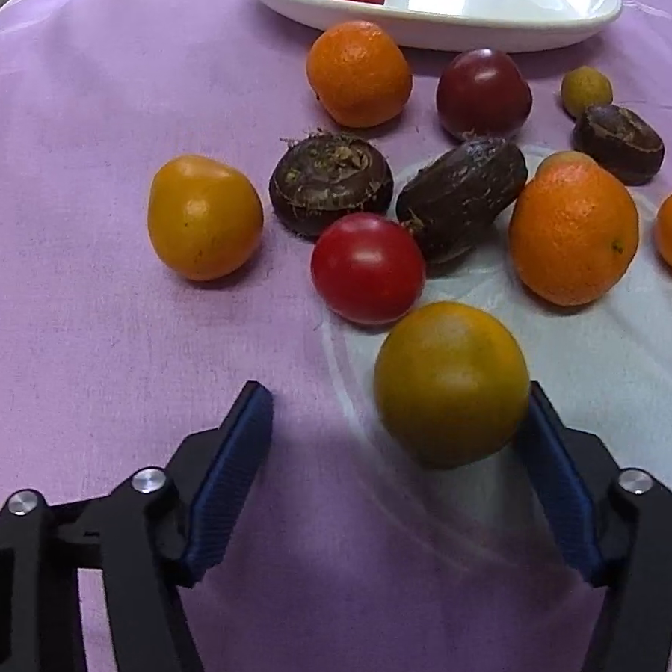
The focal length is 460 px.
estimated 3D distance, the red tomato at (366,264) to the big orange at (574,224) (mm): 58
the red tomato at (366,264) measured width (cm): 3.2
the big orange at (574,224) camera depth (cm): 11.9
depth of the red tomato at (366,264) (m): 0.122
